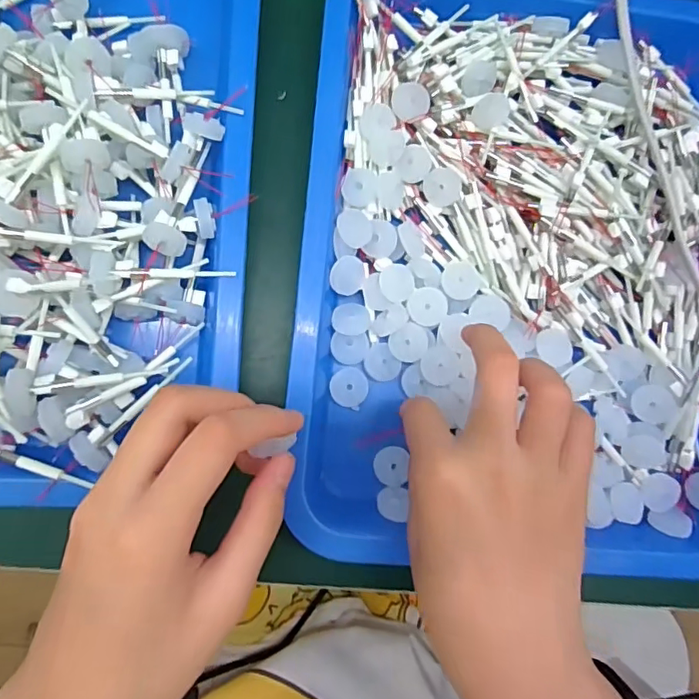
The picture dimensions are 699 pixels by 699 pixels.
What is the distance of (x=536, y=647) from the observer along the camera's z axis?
0.213 meters

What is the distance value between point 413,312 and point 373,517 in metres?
0.111

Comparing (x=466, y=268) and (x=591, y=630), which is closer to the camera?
(x=466, y=268)

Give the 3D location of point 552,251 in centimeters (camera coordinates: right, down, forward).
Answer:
(11.6, -5.7, 30.3)

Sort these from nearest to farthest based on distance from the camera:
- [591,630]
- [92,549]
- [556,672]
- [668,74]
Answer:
[92,549] < [556,672] < [668,74] < [591,630]

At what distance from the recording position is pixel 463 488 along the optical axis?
216mm

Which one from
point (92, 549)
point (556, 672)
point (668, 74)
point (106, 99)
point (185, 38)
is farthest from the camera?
point (668, 74)

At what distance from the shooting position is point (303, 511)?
269mm

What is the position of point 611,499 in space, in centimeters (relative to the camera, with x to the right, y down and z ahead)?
(14.3, 8.0, 30.4)

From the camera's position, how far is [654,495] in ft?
1.011

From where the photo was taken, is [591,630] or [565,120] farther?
[591,630]

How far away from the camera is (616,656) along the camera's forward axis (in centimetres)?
108.6

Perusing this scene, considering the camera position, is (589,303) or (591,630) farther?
(591,630)

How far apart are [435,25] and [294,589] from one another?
0.425 meters

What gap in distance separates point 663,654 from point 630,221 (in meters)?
1.115

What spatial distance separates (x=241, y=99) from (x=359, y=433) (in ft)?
0.624

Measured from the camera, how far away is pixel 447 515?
0.716ft

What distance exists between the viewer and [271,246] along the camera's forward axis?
347mm

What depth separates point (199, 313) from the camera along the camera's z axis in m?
0.286

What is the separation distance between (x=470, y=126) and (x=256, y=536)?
0.239 m

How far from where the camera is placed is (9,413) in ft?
0.760

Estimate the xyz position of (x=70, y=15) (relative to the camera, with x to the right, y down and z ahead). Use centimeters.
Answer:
(-14.9, -17.8, 26.8)
